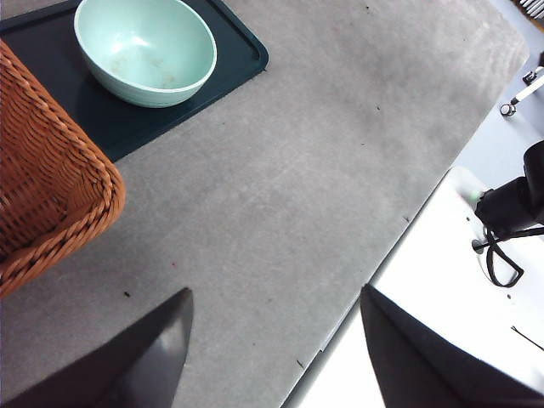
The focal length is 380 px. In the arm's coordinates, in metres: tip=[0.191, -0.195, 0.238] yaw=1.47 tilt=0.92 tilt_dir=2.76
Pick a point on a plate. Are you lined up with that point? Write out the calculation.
Plate: at (239, 47)
Spot straight below the gripper: (183, 372)
Error right in the image ≈ 0.022 m
Error up in the image ≈ 0.357 m
Image right, in the arm's axes = (cos(yaw), sin(yaw)) = (cos(1.47), sin(1.47)) = (0.101, 0.995)
Image up, in the arm's axes = (-sin(yaw), cos(yaw)) = (-0.995, 0.101)
Move = error right × image right + error up × image up = 0.022 × (0.101, 0.995) + 0.357 × (-0.995, 0.101) = (-0.353, 0.058) m
Goal = tip + move = (0.191, -0.195) + (-0.353, 0.058) = (-0.162, -0.137) m
Distance to move = √((-0.353)² + 0.058²) = 0.358 m
Lined up (within 0.02 m)? 0.358 ≥ 0.02, so no
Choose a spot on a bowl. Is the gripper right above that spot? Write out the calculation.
Bowl: at (145, 50)
Spot straight below the gripper: (183, 372)
Error right in the image ≈ -0.076 m
Error up in the image ≈ 0.299 m
Image right, in the arm's axes = (cos(yaw), sin(yaw)) = (cos(1.47), sin(1.47)) = (0.101, 0.995)
Image up, in the arm's axes = (-sin(yaw), cos(yaw)) = (-0.995, 0.101)
Move = error right × image right + error up × image up = -0.076 × (0.101, 0.995) + 0.299 × (-0.995, 0.101) = (-0.305, -0.045) m
Goal = tip + move = (0.191, -0.195) + (-0.305, -0.045) = (-0.114, -0.240) m
Distance to move = √((-0.305)² + (-0.045)²) = 0.308 m
Lined up (within 0.02 m)? 0.308 ≥ 0.02, so no
